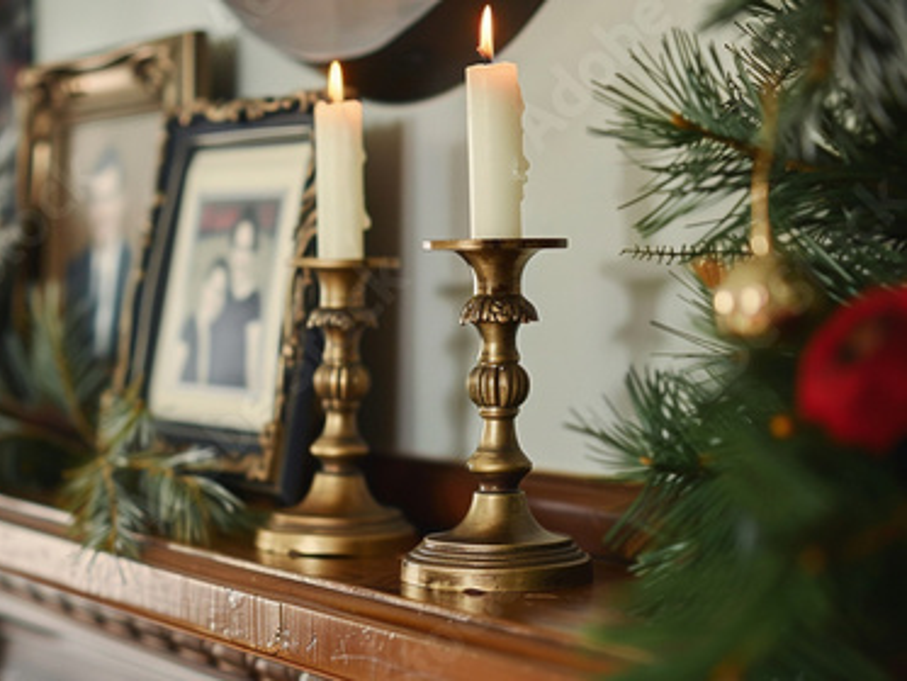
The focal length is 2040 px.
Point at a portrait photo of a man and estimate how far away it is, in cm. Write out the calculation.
Position in the image: (105, 222)
Endpoints: (93, 351), (117, 120)
Apparent size = sqrt((117 - 93)^2 + (351 - 120)^2) = 232 px
Actual size: about 20.2 cm
Distance from the camera = focal length * actual size / apparent size = 2040 * 20.2 / 232 = 177.6 cm
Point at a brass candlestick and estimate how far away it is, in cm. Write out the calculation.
Position in the image: (497, 453)
Endpoints: (497, 239), (497, 589)
Apparent size = 589 - 239 = 350 px
Actual size: about 20.6 cm
Distance from the camera = focal length * actual size / apparent size = 2040 * 20.6 / 350 = 120.1 cm
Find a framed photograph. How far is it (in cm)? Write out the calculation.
Position in the image: (234, 288)
Endpoints: (234, 103), (234, 468)
Apparent size = 468 - 103 = 365 px
Actual size: about 27.2 cm
Distance from the camera = focal length * actual size / apparent size = 2040 * 27.2 / 365 = 152.0 cm
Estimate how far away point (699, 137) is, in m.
1.063
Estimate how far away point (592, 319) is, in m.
1.301
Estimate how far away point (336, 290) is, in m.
1.339
